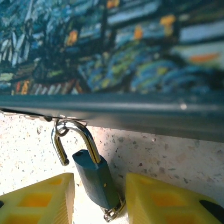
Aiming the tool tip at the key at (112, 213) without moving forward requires 0.008 m right and 0.024 m down.
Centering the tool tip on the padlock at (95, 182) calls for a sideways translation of 0.002 m left.
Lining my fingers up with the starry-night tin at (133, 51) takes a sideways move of 0.004 m right.
